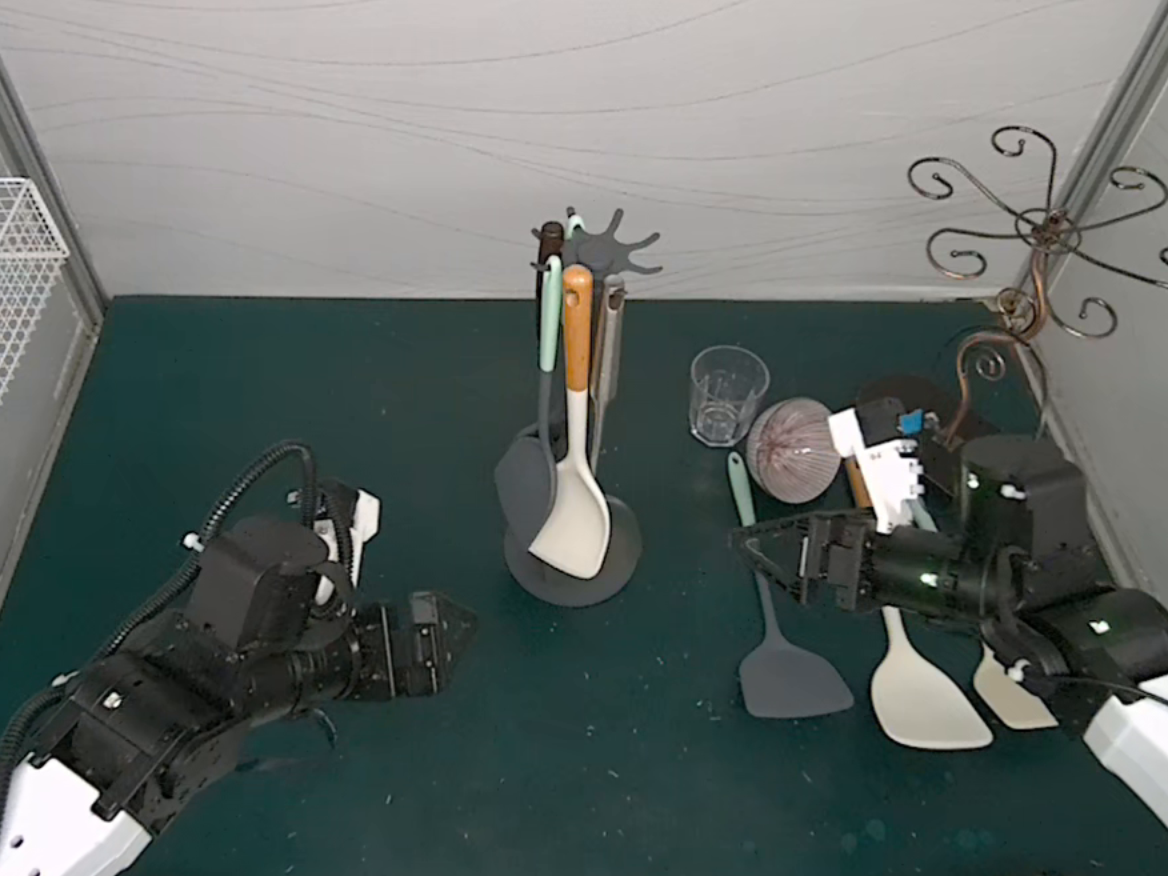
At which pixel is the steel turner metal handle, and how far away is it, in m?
(610, 307), 0.706 m
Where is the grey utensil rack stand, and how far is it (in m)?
(604, 252), 0.715 m
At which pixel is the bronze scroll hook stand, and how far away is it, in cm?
(1031, 215), 86.7 cm
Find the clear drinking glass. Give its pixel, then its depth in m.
(728, 379), 1.104 m
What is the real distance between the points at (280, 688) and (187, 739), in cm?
8.6
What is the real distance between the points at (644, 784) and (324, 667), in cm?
38.3
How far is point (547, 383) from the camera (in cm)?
79.2
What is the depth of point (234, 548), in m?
0.54
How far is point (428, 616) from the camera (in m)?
0.65
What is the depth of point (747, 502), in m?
1.04
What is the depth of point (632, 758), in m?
0.88
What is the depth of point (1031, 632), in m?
0.56
